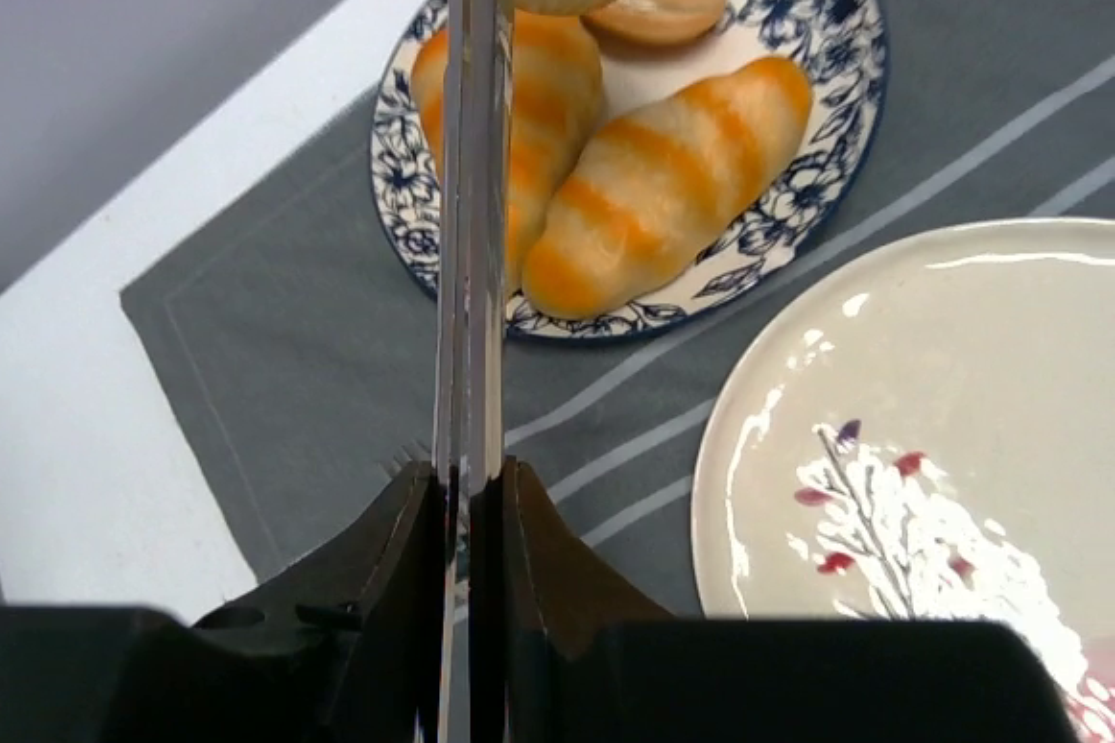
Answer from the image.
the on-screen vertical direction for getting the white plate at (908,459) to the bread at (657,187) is up
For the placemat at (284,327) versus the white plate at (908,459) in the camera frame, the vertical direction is up.
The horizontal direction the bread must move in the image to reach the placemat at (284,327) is left.
